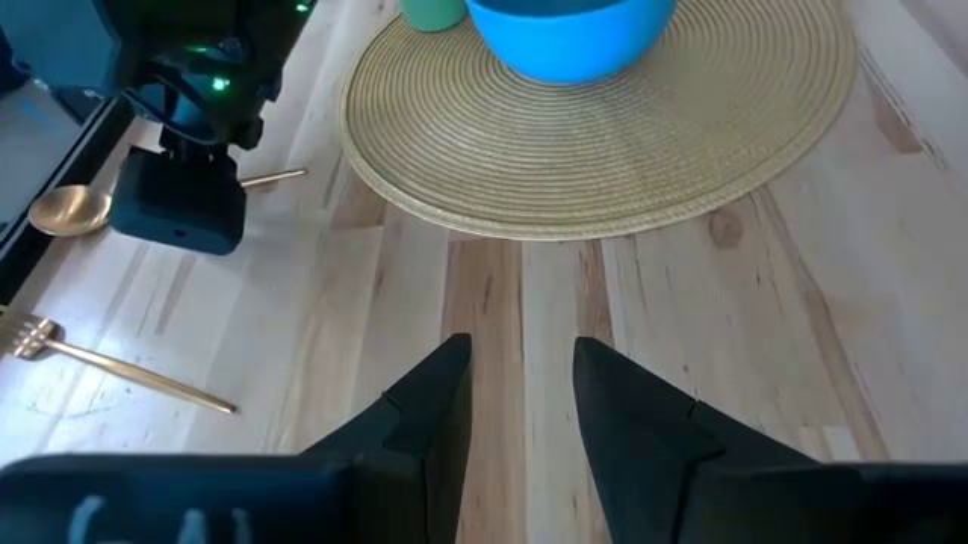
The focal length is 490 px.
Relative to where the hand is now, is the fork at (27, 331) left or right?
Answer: left
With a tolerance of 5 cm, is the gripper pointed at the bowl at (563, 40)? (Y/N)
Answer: N
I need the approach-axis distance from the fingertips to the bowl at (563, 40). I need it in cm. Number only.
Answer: 23.2
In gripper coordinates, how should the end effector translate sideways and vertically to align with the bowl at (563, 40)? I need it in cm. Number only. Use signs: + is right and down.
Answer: 3.5, -9.0
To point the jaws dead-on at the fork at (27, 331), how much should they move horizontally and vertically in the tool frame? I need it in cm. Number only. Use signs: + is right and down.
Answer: -31.8, 8.9
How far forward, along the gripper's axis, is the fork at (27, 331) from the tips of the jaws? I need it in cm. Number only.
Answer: 19.5
